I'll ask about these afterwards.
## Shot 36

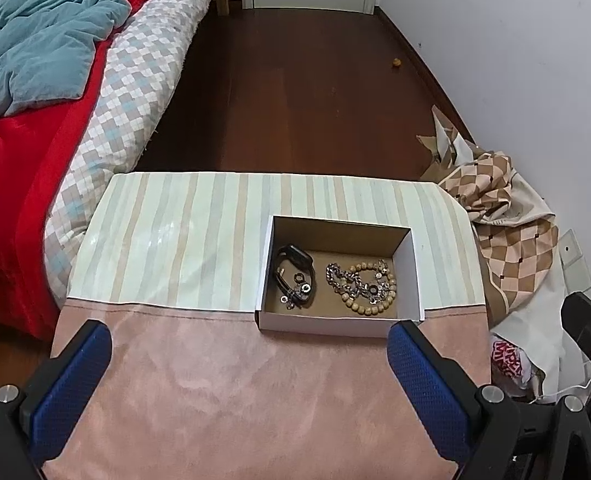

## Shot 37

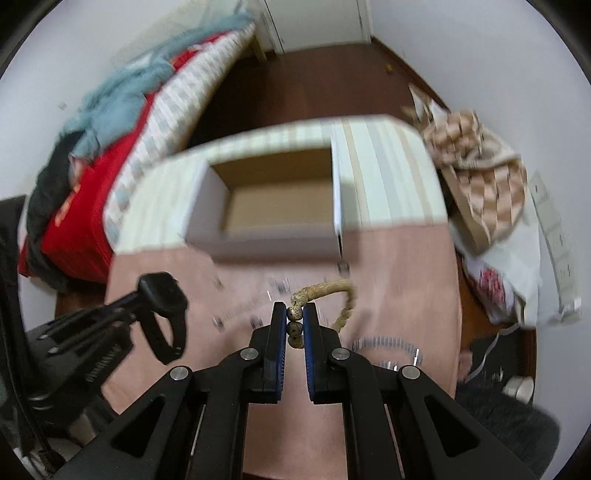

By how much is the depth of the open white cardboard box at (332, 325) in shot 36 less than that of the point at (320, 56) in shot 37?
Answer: 1.023 metres
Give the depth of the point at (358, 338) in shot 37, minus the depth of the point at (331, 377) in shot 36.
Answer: -0.145 metres
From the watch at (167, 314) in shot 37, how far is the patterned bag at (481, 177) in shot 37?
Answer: 0.793 metres
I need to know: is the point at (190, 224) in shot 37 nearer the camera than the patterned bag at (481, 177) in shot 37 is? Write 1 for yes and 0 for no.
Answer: 1
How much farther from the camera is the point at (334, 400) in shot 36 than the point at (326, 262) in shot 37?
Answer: 0.090 metres
